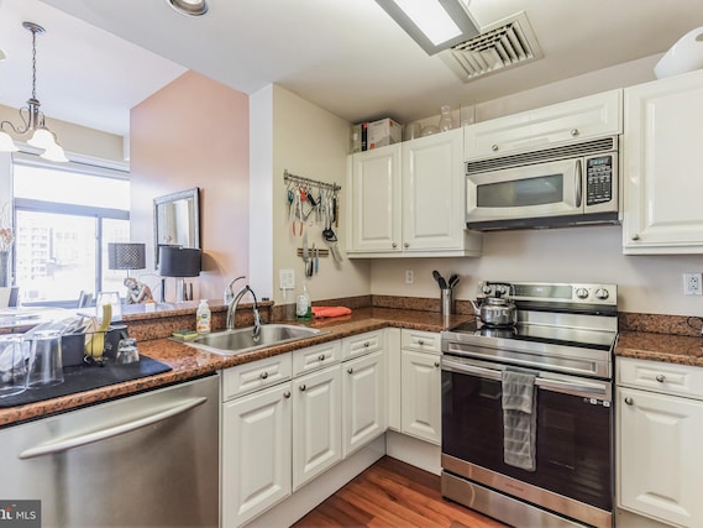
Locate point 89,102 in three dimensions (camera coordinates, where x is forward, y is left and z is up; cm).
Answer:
(349, 254, 156)

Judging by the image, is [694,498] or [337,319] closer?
[694,498]

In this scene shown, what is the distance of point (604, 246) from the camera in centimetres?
207

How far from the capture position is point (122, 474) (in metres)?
1.10

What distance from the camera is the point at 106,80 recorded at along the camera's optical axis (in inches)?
123

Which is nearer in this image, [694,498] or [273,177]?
[694,498]

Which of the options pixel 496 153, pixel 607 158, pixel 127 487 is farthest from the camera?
pixel 496 153

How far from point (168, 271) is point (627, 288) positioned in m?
3.02

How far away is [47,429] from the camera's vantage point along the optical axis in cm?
95

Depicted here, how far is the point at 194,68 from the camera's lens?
2060 mm

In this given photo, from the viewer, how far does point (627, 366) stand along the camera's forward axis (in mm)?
1546

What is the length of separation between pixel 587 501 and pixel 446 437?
0.64 m

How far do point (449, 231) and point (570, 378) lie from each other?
1.07 metres

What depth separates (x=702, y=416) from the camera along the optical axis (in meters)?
1.39

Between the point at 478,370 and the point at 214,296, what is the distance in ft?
6.99

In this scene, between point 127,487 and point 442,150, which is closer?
point 127,487

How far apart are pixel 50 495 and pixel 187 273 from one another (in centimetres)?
198

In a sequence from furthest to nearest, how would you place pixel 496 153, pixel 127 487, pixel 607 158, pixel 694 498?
pixel 496 153, pixel 607 158, pixel 694 498, pixel 127 487

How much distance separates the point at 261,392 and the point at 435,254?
55.6 inches

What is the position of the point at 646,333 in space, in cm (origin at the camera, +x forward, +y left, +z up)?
(189, -155, -36)

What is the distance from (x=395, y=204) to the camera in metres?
2.54

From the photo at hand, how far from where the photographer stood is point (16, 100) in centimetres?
347

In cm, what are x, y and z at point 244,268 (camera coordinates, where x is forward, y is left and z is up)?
(267, 80, -4)
